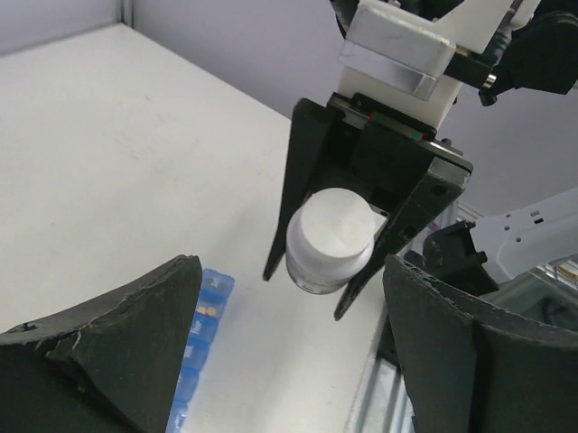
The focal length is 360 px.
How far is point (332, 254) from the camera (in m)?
0.18
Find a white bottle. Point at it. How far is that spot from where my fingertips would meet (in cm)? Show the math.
Where the fingertips would meet: pixel (289, 263), depth: about 14.9 cm
White bottle: pixel (331, 229), depth: about 18.2 cm
Forward = object depth - fingertip depth = 18.2 - 14.9 = 3.3 cm
Right of the fingertips: about 2.2 cm
Down from the fingertips: about -1.3 cm
Straight-line distance = sqrt(forward^2 + right^2 + down^2) = sqrt(3.3^2 + 2.2^2 + (-1.3)^2) = 4.2 cm
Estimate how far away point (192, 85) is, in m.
0.67
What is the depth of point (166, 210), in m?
0.47
